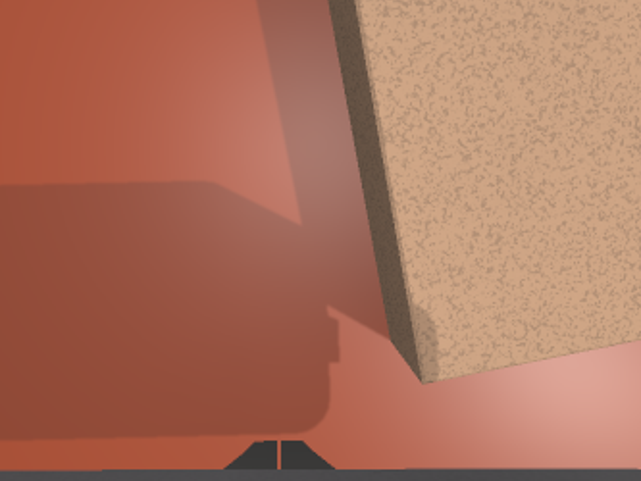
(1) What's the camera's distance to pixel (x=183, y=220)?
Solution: Pixel (x=183, y=220) sits about 16 cm away.
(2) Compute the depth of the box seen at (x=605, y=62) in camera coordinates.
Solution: Roughly 13 cm.
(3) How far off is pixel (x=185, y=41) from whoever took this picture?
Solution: About 16 cm.
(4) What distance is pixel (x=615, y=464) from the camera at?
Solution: About 19 cm from the camera.
